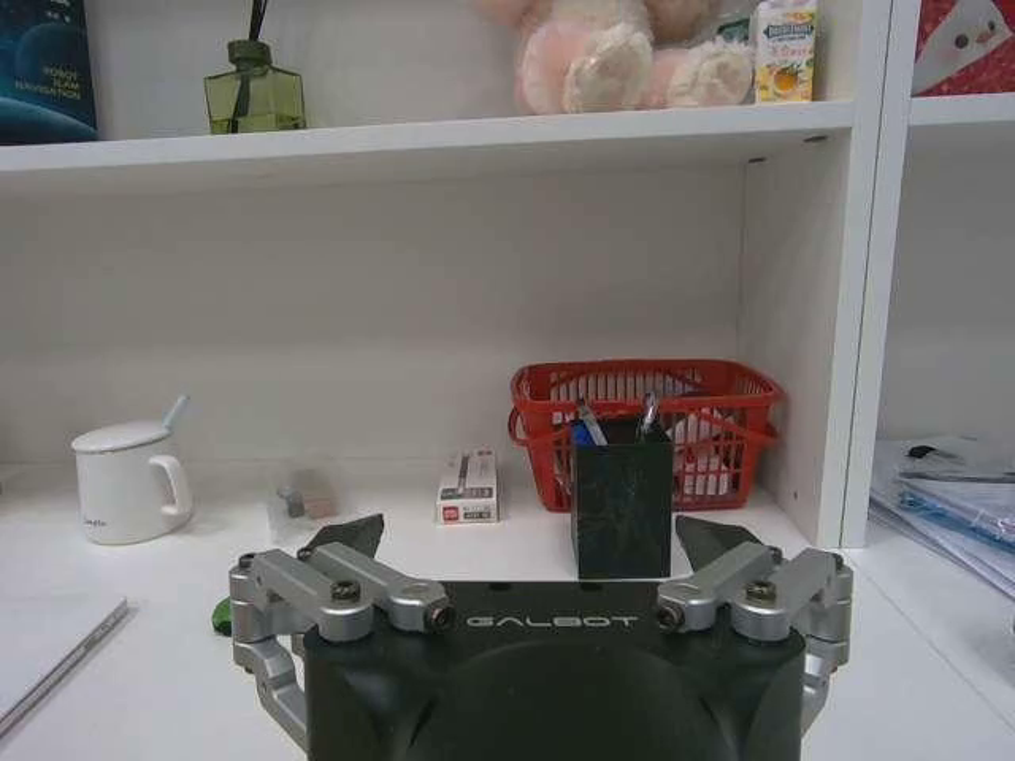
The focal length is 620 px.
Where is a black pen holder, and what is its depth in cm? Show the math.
Pixel: (620, 498)
Edge pixels: (573, 508), (671, 508)
Span in pixels = 671 - 573 = 98 px
Actual span ≈ 7.4 cm
Distance from the camera = focal length × actual span / span in pixels = 620 × 7.4 / 98 = 46.8 cm
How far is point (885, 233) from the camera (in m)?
0.45
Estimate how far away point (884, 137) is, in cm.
43.5
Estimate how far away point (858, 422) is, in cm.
48.5
